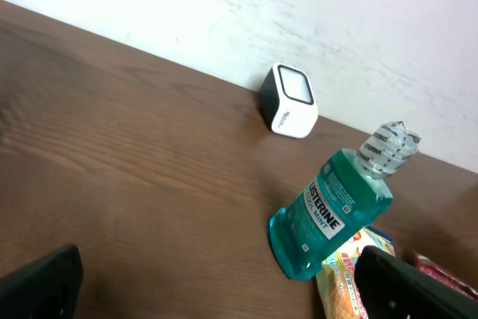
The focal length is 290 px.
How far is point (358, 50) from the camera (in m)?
0.594
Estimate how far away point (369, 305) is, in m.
0.088
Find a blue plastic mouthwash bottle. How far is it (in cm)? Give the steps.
Location: (345, 198)
Edges: (318, 172), (370, 223)
Size in the image = sqrt((370 - 318)^2 + (223 - 172)^2) = 73 px
Actual size: about 6.3 cm
Distance = focal length * actual size / size in the image = 290 * 6.3 / 73 = 25.0 cm
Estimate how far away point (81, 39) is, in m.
0.497
